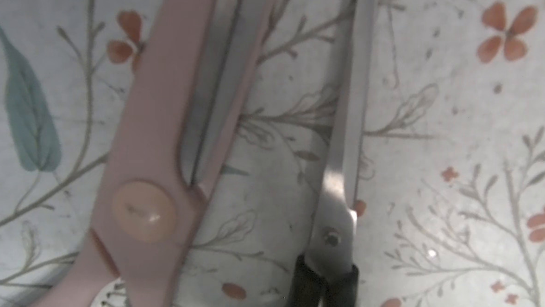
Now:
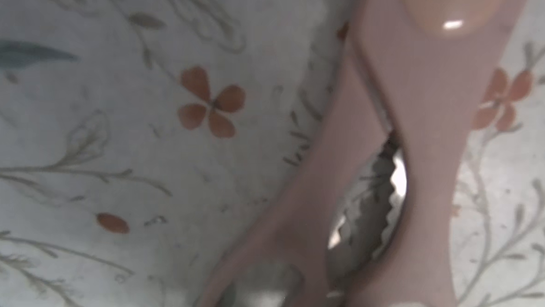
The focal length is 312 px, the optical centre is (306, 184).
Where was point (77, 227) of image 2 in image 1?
[202, 292]
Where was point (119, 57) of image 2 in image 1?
[278, 176]
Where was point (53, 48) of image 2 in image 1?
[231, 167]
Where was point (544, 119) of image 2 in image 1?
out of view
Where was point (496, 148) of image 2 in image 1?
out of view
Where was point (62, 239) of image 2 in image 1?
[186, 301]
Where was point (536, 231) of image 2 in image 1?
out of view
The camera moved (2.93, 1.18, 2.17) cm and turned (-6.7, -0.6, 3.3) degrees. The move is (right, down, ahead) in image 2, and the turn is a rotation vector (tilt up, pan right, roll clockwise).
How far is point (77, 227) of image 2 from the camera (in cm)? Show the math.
In image 1: (202, 292)
Lens distortion: small, but non-square pixels can throw off triangulation
Depth ~ 8.1 cm
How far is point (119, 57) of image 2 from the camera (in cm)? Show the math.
In image 1: (278, 176)
Lens distortion: small, but non-square pixels can throw off triangulation
Depth ~ 6.0 cm
